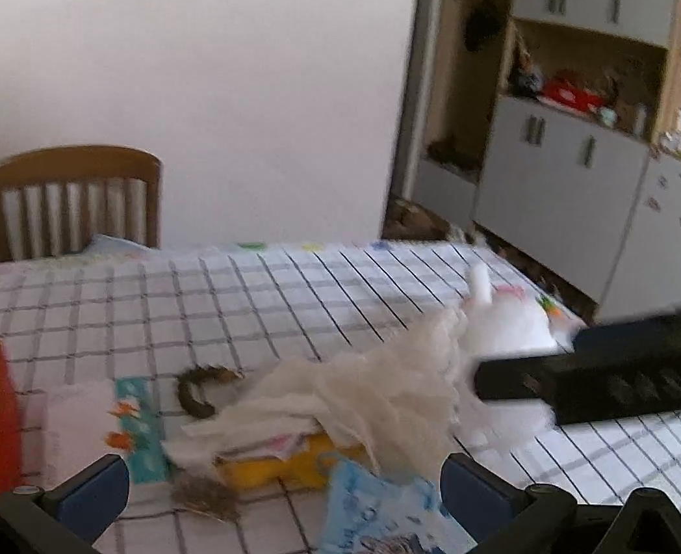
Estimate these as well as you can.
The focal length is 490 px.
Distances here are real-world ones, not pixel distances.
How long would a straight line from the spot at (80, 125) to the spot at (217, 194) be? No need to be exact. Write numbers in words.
forty-two centimetres
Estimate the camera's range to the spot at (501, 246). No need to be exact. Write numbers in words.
two hundred seventy-seven centimetres
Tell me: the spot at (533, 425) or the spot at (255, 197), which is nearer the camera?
the spot at (533, 425)
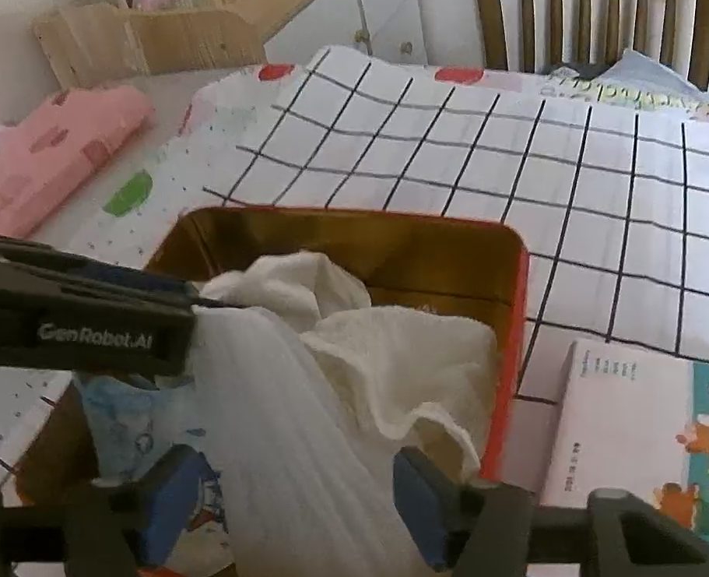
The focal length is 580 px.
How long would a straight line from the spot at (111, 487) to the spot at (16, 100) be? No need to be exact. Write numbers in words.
seventy-seven centimetres
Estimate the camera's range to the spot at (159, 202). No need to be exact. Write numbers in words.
forty-three centimetres
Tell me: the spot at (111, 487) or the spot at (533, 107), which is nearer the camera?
the spot at (111, 487)
